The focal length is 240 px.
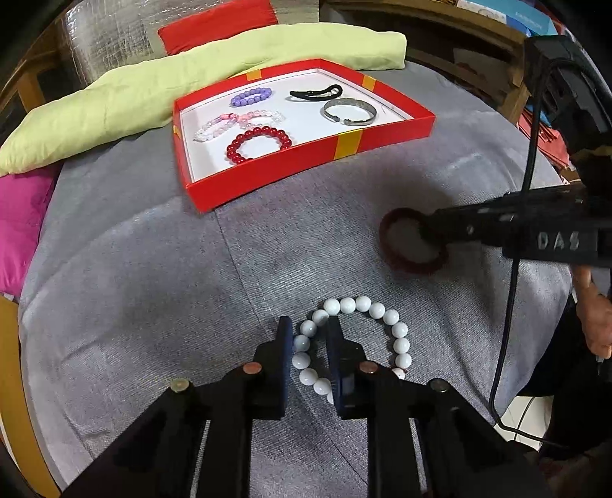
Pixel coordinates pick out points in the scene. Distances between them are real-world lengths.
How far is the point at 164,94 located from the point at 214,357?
0.372 meters

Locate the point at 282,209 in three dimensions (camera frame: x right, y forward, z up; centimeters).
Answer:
(-1.7, 17.1, 4.0)

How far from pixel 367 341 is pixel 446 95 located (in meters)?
0.495

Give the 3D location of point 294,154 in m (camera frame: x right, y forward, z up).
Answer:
(-0.008, 0.169, 0.084)

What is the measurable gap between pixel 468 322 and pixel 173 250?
21.9 cm

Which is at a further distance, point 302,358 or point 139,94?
point 139,94

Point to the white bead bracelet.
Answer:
[401,345]

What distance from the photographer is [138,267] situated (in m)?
0.154

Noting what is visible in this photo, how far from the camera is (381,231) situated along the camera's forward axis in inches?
6.23

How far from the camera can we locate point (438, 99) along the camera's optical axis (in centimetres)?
30.1

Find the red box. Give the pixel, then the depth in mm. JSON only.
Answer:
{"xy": [268, 180], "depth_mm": 181}

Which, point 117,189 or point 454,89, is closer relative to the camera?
point 117,189

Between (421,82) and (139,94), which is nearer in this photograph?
(139,94)

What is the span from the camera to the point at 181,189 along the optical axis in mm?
194

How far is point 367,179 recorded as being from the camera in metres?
0.183

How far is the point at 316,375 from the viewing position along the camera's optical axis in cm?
11.5

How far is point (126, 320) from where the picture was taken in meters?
0.132

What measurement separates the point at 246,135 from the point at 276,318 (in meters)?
0.180

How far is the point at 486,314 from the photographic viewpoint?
12.7cm
